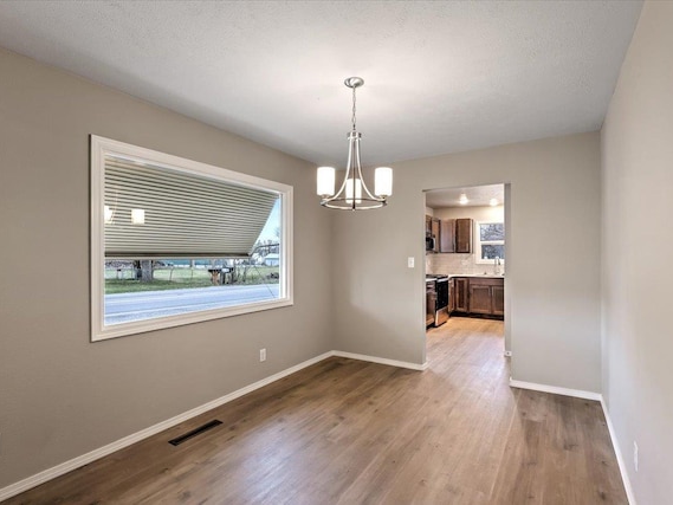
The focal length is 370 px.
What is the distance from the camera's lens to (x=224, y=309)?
3.45 metres

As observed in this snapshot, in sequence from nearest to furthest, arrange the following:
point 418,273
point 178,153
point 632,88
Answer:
point 632,88, point 178,153, point 418,273

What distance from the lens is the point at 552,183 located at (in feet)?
11.9

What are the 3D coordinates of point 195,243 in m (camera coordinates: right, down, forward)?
(-1.29, -0.09, 3.46)

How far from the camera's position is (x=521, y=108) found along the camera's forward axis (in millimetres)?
2915

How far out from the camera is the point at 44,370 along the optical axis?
2.25 m

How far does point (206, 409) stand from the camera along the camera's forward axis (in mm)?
3224

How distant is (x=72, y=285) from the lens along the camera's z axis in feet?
7.84

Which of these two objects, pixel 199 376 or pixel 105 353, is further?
pixel 199 376

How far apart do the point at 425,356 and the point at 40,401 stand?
140 inches

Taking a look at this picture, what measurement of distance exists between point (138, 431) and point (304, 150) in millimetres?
2958

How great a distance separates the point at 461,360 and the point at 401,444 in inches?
91.7

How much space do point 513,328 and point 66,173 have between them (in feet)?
13.0

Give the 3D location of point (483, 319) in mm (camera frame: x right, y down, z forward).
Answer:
(2915, 1339, 7435)

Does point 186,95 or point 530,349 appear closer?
point 186,95

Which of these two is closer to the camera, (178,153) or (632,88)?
(632,88)

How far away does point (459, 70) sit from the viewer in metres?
2.33

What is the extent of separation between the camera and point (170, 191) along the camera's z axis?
3.11 meters

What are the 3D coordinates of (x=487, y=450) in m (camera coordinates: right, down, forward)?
(1.04, 1.36, 2.57)

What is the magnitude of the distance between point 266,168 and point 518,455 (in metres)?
3.28

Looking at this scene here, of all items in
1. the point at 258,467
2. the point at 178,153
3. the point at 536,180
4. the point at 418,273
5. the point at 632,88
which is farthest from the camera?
the point at 418,273

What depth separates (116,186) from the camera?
273 centimetres

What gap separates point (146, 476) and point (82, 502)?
0.33 metres
